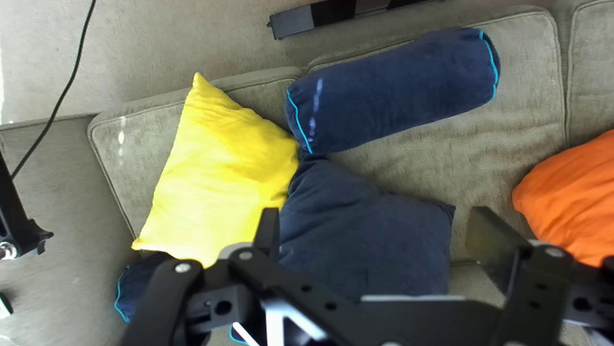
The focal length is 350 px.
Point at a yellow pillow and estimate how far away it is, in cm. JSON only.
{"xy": [220, 178], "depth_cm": 73.7}
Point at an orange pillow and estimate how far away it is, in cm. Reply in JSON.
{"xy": [575, 197], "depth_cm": 71.2}
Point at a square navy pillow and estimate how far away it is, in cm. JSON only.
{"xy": [369, 235], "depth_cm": 67.4}
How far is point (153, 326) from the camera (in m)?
0.084
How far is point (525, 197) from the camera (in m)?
0.783
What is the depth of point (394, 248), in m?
0.672
